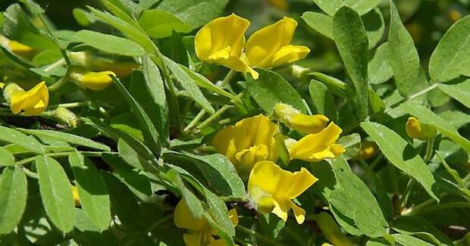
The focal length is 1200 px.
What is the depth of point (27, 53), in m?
0.396
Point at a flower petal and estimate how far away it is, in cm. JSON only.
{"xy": [221, 36], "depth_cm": 32.8}
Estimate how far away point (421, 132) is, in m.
0.342
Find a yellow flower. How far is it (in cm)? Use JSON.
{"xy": [278, 189], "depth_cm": 31.5}
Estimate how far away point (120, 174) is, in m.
0.315
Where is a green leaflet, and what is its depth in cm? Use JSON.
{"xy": [353, 53], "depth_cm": 34.0}
